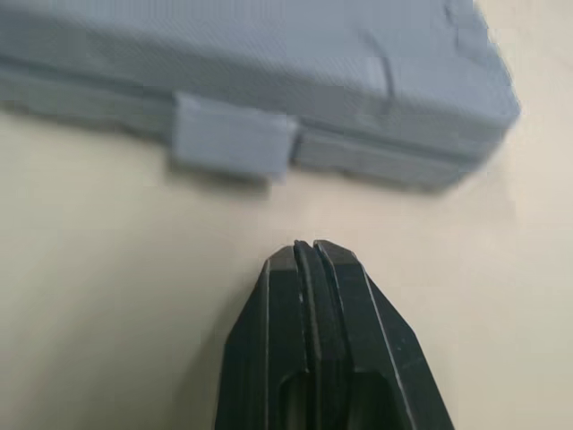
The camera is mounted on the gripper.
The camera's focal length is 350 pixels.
- What depth does the camera see the spot at (16, 382) at?
(1) 35.3 centimetres
(2) 16.9 centimetres
(3) 8.1 centimetres
(4) 73.7 centimetres
- 3
- What's the distance from my viewpoint to the spot at (106, 39)?
(1) 12.6 centimetres
(2) 18.5 centimetres
(3) 27.3 centimetres
(4) 8.5 centimetres
- 4
- Give me the direct distance from the spot at (106, 39) to the spot at (16, 382).
(1) 5.0 centimetres
(2) 8.3 centimetres
- 2
- distance camera the spot at (390, 166)
(1) 12.0 centimetres
(2) 38.9 centimetres
(3) 6.7 centimetres
(4) 21.6 centimetres
- 1
